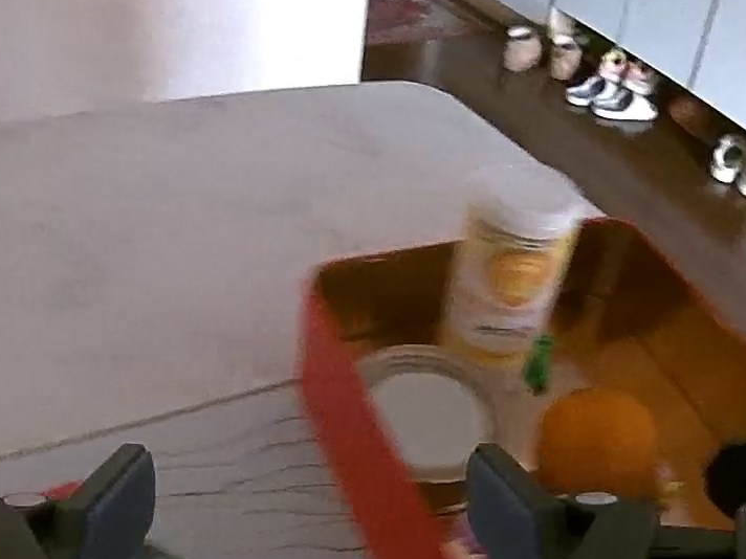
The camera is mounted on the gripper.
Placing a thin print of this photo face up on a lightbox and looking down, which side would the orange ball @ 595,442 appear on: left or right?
Right
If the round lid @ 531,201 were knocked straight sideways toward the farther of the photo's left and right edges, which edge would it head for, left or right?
Left
